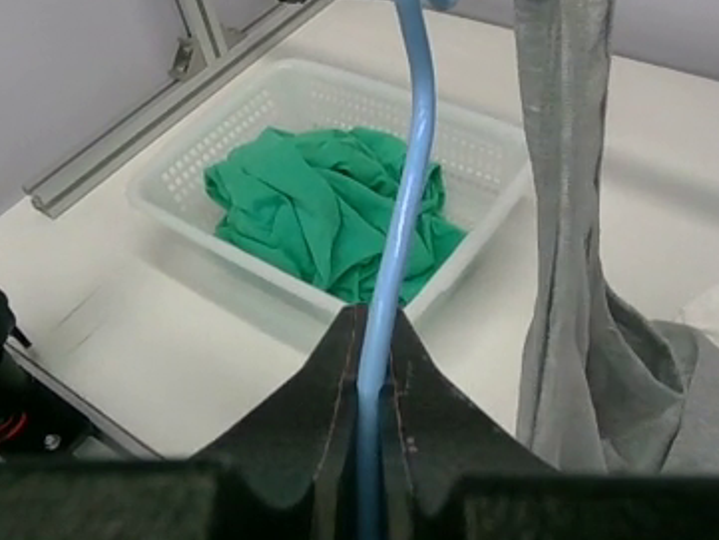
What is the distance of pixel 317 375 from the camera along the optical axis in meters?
0.105

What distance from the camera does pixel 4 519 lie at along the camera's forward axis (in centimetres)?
3.3

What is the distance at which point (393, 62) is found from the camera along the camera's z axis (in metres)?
1.022

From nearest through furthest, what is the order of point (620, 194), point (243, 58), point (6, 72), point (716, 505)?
1. point (716, 505)
2. point (620, 194)
3. point (6, 72)
4. point (243, 58)

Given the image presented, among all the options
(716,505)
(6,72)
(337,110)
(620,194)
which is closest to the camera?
(716,505)

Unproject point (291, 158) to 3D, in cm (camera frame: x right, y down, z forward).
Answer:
(-6.1, -10.3, 70.9)

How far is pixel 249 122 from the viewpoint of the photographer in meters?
0.861

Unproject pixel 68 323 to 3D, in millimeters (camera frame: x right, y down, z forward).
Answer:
(-297, 54, 803)

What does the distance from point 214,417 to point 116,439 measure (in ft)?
0.289

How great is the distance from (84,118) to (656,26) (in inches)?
29.63

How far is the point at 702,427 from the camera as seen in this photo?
0.610m

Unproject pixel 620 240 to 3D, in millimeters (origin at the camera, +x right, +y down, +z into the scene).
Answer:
(258, -30, 762)

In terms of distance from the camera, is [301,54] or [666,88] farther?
[301,54]

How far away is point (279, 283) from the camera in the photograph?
0.657m

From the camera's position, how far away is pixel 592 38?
0.233m

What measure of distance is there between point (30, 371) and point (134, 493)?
801 mm

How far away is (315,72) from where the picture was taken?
0.854m

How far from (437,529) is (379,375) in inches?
2.49

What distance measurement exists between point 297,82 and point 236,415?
385 millimetres

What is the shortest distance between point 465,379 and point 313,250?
0.176 m

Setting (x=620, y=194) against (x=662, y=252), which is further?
(x=620, y=194)

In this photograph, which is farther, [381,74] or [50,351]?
[381,74]

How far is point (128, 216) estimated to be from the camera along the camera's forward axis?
0.896 metres
